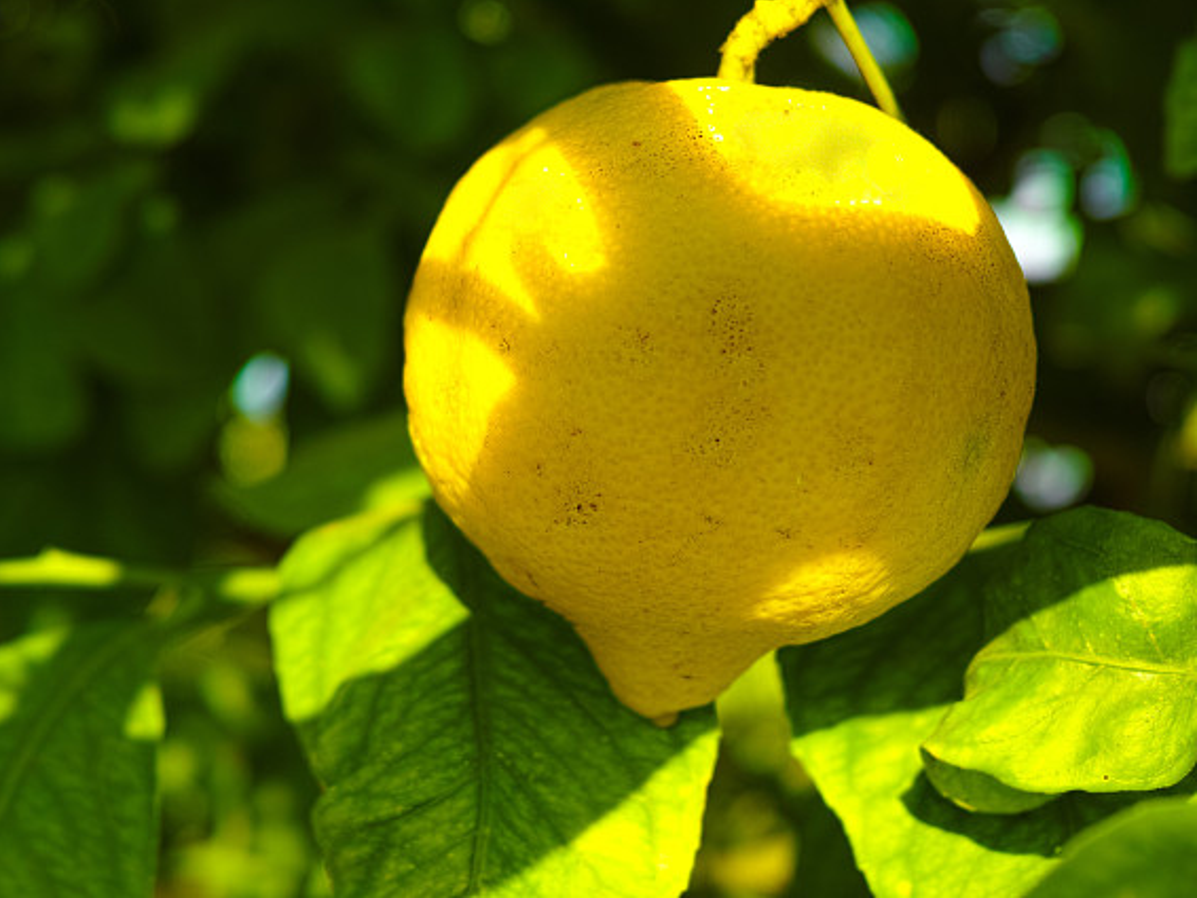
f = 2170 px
Query: need width of the yellow lemon seen at 715,372
A: 37 mm
B: 71 mm
Result: B
Query: How far off is the green leaf seen at 470,730 from the yellow lemon seen at 715,372?
A: 56 mm
B: 28 mm
Result: A
Query: For my lab report, what is the width of the green leaf seen at 470,730?
A: 43 mm
B: 82 mm
Result: A
Query: What is the depth value of the yellow lemon seen at 715,372?
A: 242 mm
B: 377 mm
Result: A
